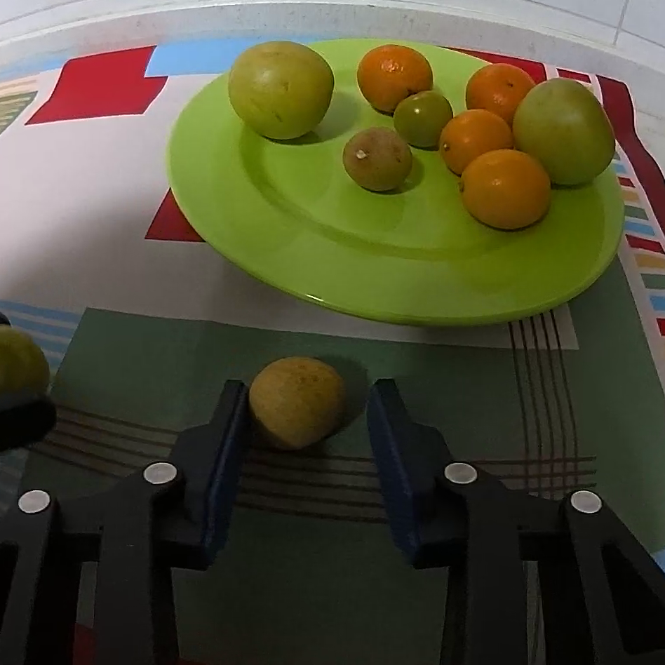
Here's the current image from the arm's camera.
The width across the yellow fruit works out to 27 mm.
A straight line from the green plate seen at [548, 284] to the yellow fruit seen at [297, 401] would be 95 mm long.
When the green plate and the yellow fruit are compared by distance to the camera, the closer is the yellow fruit.
